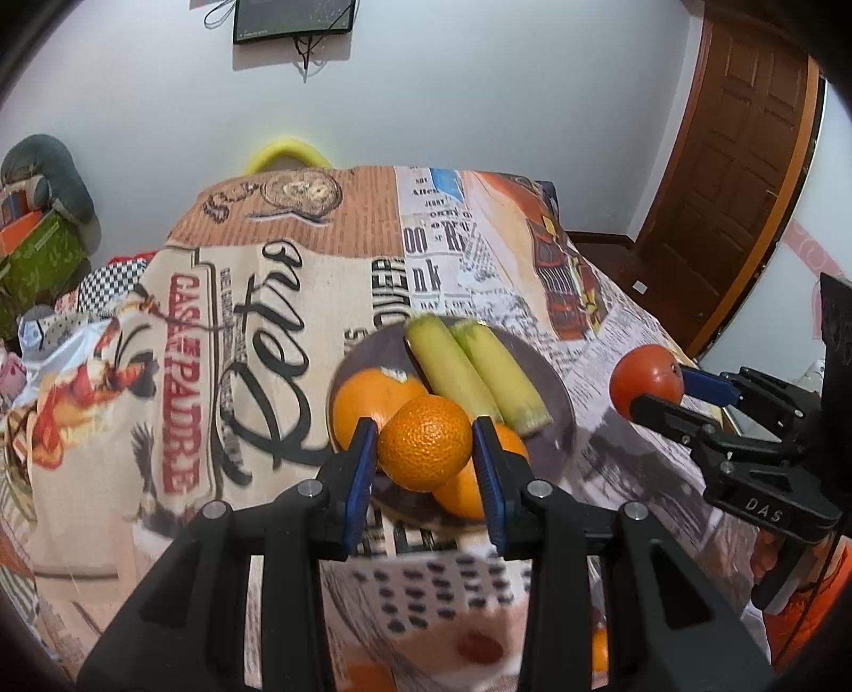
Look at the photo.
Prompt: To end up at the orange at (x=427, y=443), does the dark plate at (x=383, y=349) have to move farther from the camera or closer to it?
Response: closer

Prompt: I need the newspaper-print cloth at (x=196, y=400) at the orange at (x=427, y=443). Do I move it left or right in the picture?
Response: right

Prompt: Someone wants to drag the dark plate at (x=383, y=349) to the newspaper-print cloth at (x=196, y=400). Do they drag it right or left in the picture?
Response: left

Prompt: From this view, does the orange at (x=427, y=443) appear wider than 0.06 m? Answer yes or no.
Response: No.

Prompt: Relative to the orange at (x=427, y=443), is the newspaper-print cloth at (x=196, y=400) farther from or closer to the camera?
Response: farther

